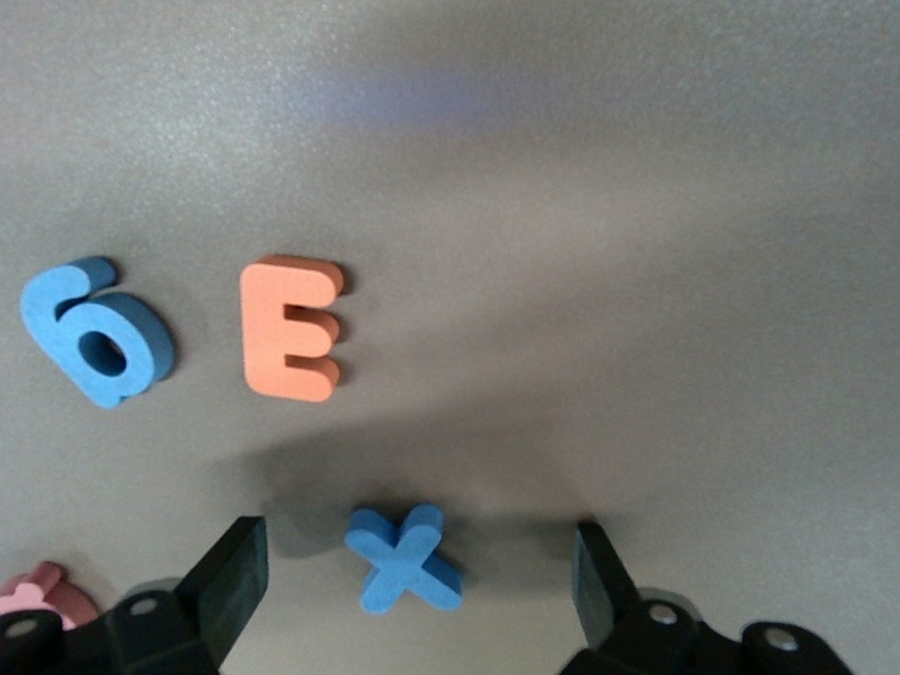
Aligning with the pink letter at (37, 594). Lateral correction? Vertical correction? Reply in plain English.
11 centimeters to the left and 1 centimeter down should do it.
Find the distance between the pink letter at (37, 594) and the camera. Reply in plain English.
16 centimeters or so.
